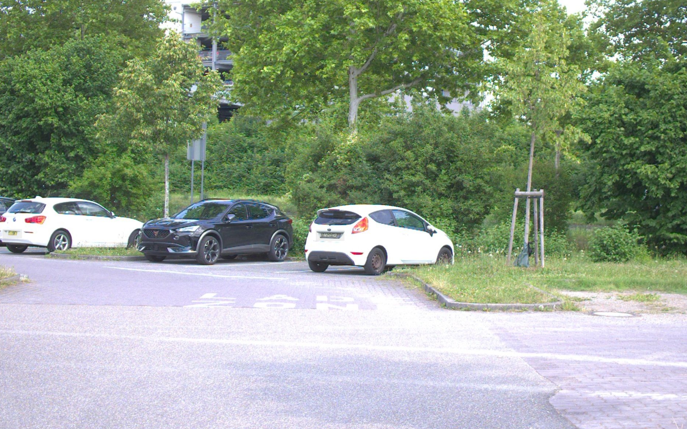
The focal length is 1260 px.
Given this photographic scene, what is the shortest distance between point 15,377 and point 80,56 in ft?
120

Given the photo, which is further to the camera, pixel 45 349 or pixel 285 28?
pixel 285 28

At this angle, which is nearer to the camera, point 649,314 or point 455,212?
point 649,314

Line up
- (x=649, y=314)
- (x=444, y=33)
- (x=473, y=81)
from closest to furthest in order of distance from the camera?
(x=649, y=314)
(x=444, y=33)
(x=473, y=81)

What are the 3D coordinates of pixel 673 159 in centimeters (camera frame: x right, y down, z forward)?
(781, -130, 2977)

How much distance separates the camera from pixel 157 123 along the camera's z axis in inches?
1263

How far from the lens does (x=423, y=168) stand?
1399 inches

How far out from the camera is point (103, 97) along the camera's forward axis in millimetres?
44490

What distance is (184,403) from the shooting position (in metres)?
8.82

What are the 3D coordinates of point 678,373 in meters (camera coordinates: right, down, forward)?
(2.83, 1.33, 10.63)

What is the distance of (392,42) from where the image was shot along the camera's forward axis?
147 feet

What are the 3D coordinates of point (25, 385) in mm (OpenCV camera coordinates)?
(-2442, 1307, 9646)

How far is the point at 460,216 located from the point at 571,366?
79.8ft

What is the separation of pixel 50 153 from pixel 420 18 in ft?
44.3

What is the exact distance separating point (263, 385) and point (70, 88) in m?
34.5

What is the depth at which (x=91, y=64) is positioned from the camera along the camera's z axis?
1745 inches

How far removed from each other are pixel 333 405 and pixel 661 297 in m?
11.1

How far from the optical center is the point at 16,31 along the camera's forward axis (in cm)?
5540

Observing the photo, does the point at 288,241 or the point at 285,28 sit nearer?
the point at 288,241

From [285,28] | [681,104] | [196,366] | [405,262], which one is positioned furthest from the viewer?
[285,28]

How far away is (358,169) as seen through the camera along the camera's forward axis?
1454 inches

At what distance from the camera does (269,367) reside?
10685 mm

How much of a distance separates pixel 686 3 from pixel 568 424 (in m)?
32.0
